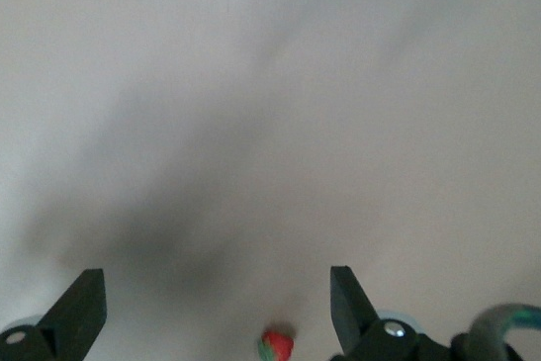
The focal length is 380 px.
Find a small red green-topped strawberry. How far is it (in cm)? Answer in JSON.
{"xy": [275, 345], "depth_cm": 36.6}
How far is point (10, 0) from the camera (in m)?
0.283
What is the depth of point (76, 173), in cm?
32.1
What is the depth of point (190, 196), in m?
0.334
